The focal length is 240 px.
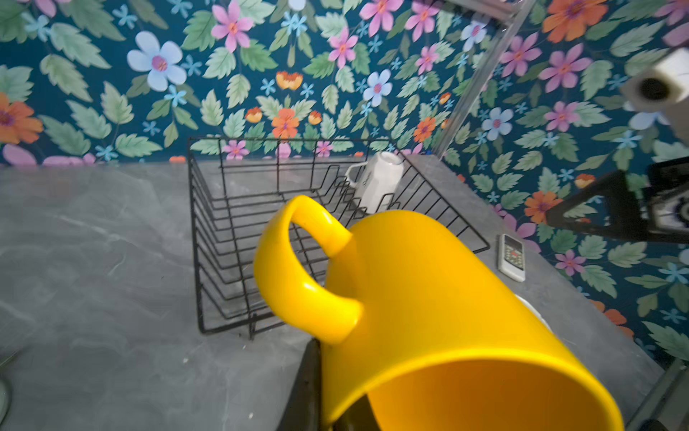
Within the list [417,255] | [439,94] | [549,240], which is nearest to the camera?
[417,255]

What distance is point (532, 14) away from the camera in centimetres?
62.7

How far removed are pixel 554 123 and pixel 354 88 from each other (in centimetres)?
52.4

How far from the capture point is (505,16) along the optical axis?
62.6cm

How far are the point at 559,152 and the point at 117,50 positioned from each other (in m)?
0.979

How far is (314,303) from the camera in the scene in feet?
0.217

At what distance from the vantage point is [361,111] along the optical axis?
0.687 meters

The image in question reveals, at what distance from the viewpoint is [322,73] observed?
574 mm

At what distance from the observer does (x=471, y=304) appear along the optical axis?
0.210ft

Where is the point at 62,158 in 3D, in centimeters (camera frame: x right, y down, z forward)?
(-53.3, -11.2, 47.9)

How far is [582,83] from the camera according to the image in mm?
565

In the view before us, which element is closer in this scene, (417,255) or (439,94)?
(417,255)

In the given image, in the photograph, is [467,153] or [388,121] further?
[467,153]

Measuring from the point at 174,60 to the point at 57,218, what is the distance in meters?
0.321

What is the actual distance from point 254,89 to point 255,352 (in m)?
0.493

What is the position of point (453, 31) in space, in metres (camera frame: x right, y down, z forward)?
(0.320, -0.457, 0.627)

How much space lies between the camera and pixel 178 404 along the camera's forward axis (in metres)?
0.275
